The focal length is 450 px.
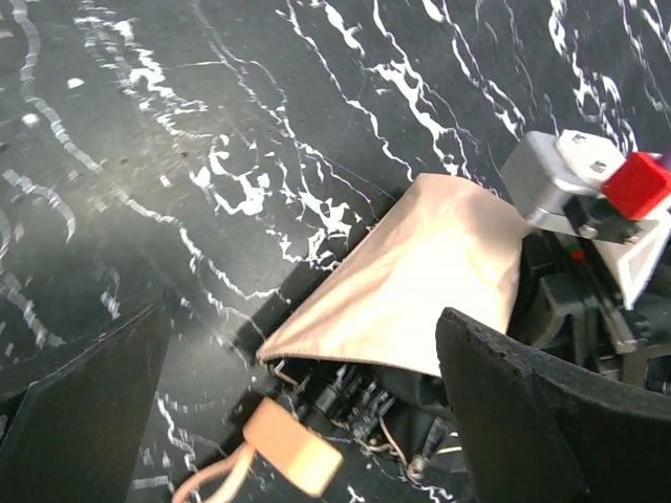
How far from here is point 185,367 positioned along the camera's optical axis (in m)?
0.234

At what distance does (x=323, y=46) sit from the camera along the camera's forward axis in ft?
0.884

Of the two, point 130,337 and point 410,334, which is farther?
point 410,334

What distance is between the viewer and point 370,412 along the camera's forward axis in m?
0.228

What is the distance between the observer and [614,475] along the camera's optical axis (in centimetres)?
6.5

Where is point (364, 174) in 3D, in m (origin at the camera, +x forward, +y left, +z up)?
(0.284, -0.018, 0.048)

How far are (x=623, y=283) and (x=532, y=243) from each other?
0.156 feet

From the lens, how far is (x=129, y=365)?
0.114 m

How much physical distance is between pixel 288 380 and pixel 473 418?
0.146 m

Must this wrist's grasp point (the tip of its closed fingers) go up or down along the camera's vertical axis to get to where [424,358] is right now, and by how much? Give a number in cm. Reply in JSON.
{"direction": "down", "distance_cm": 2.9}

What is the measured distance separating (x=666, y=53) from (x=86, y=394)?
538 millimetres

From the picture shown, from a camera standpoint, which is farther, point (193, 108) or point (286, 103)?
point (286, 103)

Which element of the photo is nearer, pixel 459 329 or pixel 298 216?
pixel 459 329

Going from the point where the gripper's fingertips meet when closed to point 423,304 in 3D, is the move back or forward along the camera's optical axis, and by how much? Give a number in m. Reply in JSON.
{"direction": "forward", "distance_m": 0.070}

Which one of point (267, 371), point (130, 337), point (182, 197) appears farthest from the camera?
point (267, 371)

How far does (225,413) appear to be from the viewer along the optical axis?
0.805 ft

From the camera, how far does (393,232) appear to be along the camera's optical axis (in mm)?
244

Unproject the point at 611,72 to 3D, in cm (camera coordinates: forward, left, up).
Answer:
(39.8, -23.4, 15.2)

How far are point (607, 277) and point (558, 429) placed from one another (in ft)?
0.525

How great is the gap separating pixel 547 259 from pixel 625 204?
0.067 metres

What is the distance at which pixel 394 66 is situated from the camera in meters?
0.293

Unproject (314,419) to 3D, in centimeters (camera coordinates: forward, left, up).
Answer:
(24.7, 1.2, -9.2)

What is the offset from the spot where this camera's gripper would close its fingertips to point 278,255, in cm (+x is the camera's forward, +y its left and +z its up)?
(10.9, 2.0, 1.7)

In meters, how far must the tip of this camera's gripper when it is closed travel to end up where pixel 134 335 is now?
0.052

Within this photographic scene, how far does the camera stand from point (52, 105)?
203 millimetres

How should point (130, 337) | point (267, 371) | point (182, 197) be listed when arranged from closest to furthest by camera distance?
point (130, 337)
point (182, 197)
point (267, 371)

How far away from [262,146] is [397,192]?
0.094 metres
